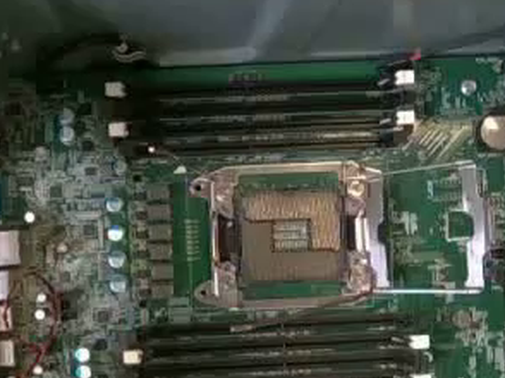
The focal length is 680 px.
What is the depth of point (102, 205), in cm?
35.8
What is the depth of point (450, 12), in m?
0.286
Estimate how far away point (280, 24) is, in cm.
29.1
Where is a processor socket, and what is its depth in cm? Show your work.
Position in the image: (294, 225)
Edge pixels: (211, 239), (377, 231)
Apparent size = sqrt((377 - 211)^2 + (239 - 231)^2) = 166 px
Physical size: about 8.6 cm
Distance = focal length * physical size / apparent size = 680 * 8.6 / 166 = 35.2 cm
